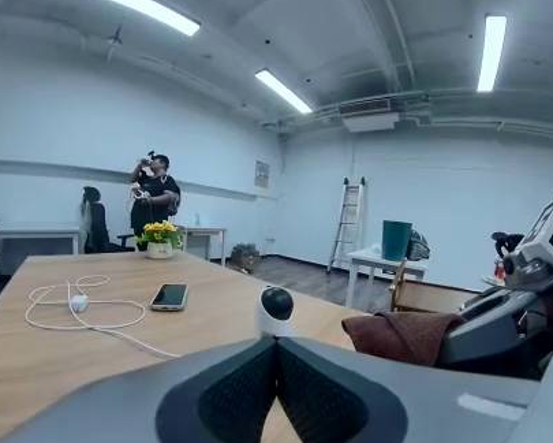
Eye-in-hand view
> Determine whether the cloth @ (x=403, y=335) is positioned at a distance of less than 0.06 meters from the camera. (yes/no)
no
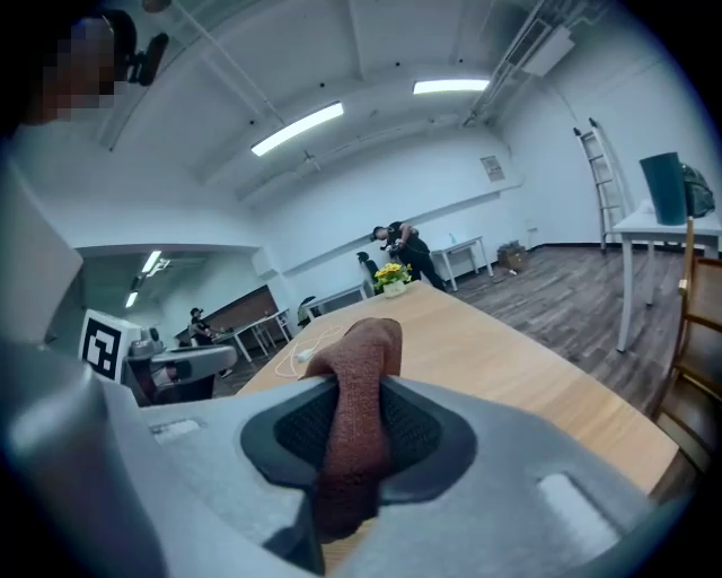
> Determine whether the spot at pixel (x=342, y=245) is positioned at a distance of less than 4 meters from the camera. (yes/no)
yes
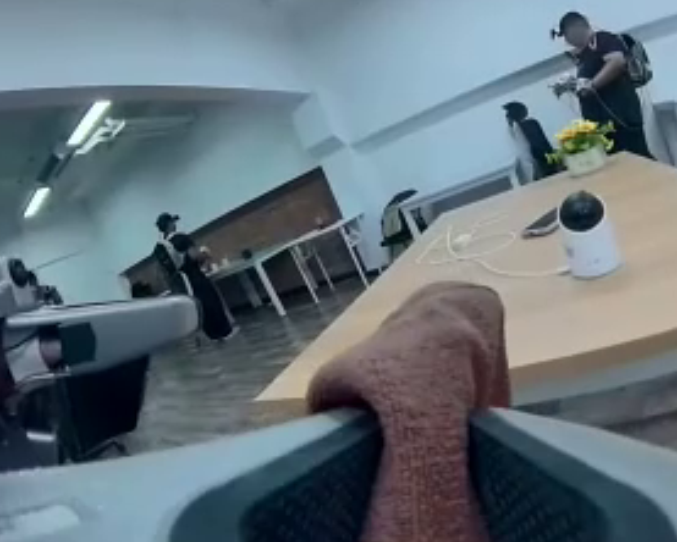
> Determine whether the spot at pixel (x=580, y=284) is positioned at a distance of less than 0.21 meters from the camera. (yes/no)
no
